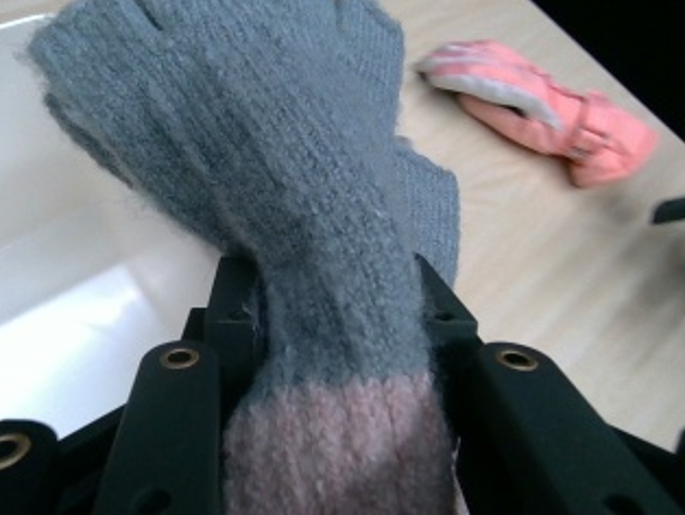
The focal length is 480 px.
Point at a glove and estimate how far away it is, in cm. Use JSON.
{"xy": [561, 123], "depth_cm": 40.5}
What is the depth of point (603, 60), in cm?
56.4
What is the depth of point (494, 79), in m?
0.395
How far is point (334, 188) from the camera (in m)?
0.082
